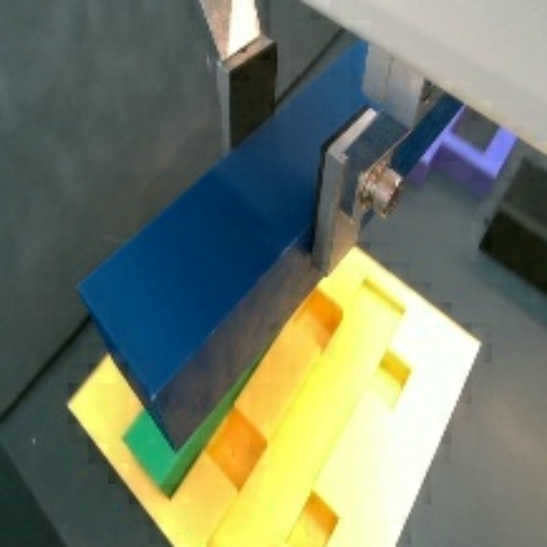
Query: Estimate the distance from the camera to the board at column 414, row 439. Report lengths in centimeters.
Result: 28.4 centimeters.
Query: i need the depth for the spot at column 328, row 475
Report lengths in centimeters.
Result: 27.4 centimeters.
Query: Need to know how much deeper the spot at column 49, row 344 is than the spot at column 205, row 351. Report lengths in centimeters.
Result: 23.2 centimeters.
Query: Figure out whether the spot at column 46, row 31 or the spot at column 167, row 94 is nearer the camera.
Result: The spot at column 46, row 31.
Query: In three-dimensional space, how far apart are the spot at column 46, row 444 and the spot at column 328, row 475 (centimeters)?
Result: 24.3 centimeters.
